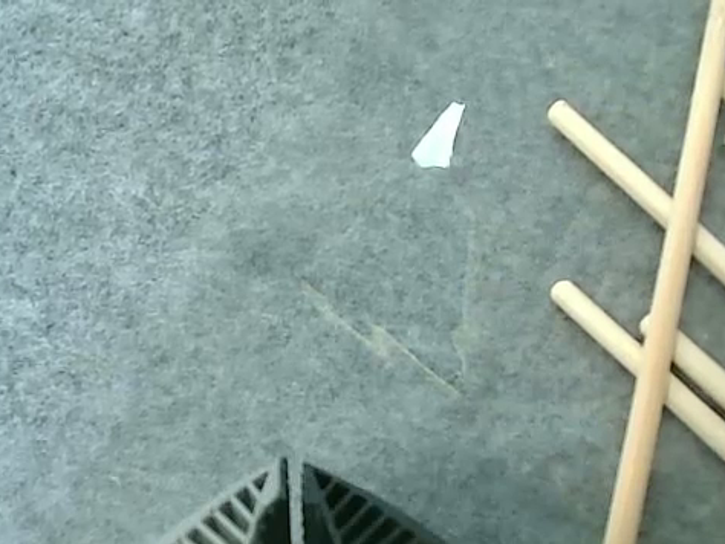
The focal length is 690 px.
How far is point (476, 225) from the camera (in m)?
0.15
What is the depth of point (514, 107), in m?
0.15
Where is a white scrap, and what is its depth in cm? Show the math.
Position in the image: (441, 133)
Edges: (428, 168), (443, 110)
Size in the image = √((443 − 428)² + (168 − 110)²) = 60 px
True size ≈ 1.3 cm
Depth = focal length × true size ÷ size in the image = 690 × 1.3 ÷ 60 = 14.9 cm
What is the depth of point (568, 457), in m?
0.14
